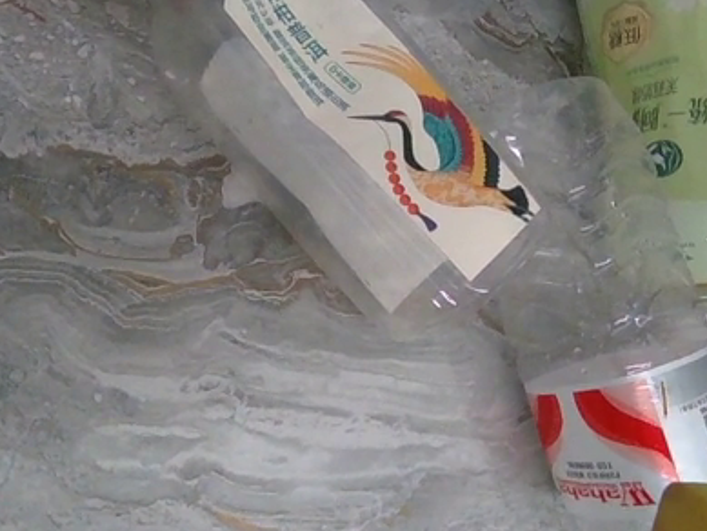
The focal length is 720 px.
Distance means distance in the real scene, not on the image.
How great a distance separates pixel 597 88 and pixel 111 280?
0.188 m

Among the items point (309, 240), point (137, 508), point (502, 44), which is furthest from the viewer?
point (502, 44)

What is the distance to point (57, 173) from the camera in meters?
0.217

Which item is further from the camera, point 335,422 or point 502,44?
point 502,44

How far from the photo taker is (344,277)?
0.767 feet

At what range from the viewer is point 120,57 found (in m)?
0.238

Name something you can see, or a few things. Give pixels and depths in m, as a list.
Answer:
- bird-label bottle (368, 140): 0.210 m

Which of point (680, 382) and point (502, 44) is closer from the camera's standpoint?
point (680, 382)

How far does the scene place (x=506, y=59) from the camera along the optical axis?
0.343 meters

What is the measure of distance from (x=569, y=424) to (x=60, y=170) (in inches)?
7.73

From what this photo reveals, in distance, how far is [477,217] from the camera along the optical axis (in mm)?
214

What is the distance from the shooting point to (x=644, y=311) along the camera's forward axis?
256mm

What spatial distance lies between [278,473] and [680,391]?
0.138m

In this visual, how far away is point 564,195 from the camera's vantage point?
0.849 feet

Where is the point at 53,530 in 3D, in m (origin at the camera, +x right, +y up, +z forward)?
(-0.084, -0.074, 0.193)

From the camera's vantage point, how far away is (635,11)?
1.090 feet

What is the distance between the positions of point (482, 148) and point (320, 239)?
0.188 ft

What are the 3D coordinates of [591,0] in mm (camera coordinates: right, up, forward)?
(114, 127, 353)
